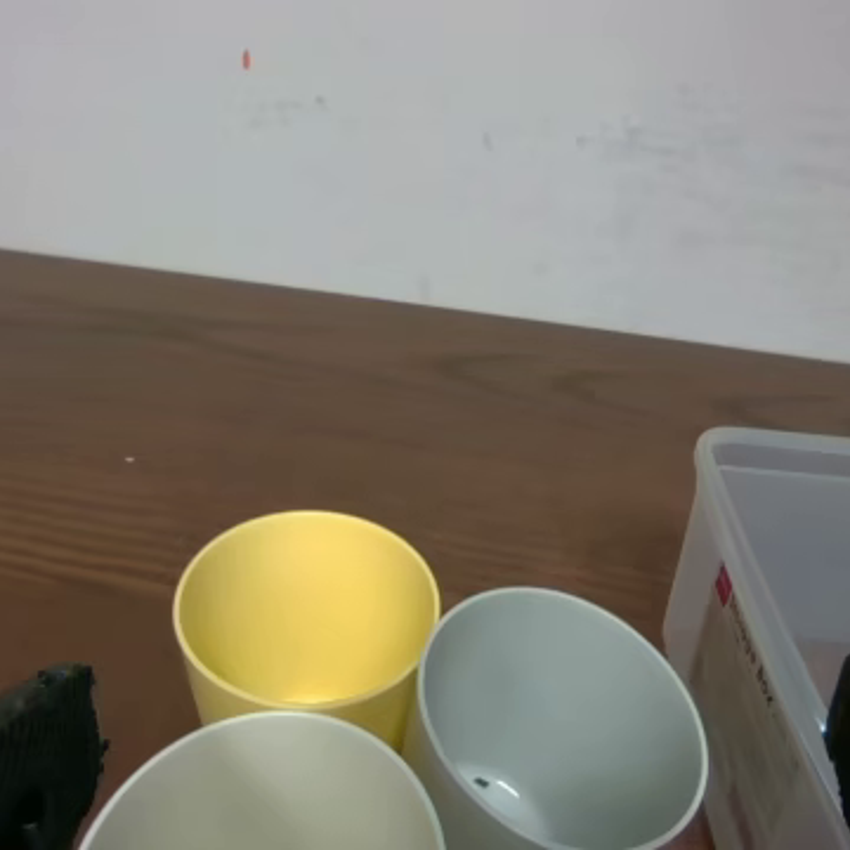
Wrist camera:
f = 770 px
**Question:** Which way, left or right, should the yellow cup near (305,610) be dragged across the image to reach the grey cup near (556,740)?
a. left b. right
**Answer:** b

**Question:** Looking at this image, if the gripper moves 8cm forward, will the fingertips stop short of the yellow cup near (305,610)?
a. Yes b. No
**Answer:** a

**Question:** If the goal is to close the gap to the grey cup near (556,740), should the gripper travel up or down in the image?
a. up b. down
**Answer:** b

